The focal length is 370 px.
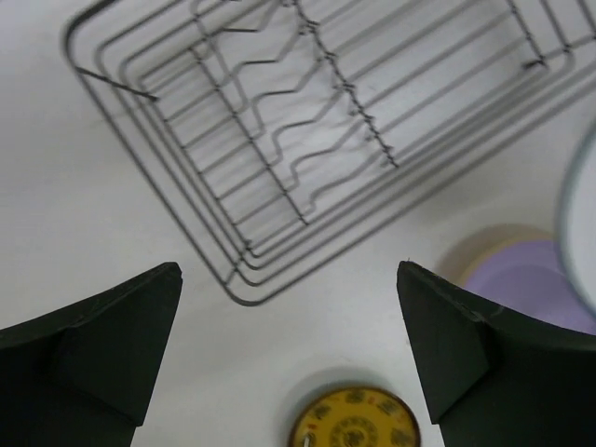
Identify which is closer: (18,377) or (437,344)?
(18,377)

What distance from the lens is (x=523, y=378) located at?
0.064 m

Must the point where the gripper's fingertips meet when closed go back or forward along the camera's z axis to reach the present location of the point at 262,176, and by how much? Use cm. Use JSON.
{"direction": "forward", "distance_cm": 23.4}

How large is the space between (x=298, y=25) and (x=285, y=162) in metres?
0.139

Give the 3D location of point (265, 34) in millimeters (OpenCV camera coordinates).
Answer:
(-35, -197, 368)

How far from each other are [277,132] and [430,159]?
167 millimetres

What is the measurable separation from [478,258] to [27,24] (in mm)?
520

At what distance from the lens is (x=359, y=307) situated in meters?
0.407

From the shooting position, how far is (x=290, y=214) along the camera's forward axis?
0.389m

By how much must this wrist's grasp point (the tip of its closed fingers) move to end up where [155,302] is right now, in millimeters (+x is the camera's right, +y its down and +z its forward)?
(-44, 9, -26)

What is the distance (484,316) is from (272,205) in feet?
1.028

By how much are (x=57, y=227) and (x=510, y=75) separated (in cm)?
50.9

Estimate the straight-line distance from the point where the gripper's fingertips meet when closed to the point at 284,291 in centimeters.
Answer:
25.5

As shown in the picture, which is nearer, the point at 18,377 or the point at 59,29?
the point at 18,377

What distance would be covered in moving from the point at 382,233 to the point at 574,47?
0.292 meters

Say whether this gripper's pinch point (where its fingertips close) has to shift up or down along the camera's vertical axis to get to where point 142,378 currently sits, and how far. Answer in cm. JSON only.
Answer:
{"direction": "down", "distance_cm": 3.1}

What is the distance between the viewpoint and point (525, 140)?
15.78 inches

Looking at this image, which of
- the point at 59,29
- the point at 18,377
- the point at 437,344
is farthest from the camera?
the point at 59,29

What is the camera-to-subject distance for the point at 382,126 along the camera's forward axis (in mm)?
387

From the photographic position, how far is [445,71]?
0.386 meters

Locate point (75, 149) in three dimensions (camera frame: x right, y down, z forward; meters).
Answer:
(-0.229, -0.081, 0.368)

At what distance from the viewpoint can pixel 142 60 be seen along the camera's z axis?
0.363 meters

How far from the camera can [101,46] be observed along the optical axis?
0.359 m

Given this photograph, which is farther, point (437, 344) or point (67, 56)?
point (67, 56)

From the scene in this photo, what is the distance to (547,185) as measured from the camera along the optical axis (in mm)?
408

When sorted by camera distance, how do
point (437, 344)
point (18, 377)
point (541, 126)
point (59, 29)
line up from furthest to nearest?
point (541, 126) → point (59, 29) → point (437, 344) → point (18, 377)

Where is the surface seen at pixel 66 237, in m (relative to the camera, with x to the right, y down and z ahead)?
(-0.244, 0.009, 0.376)
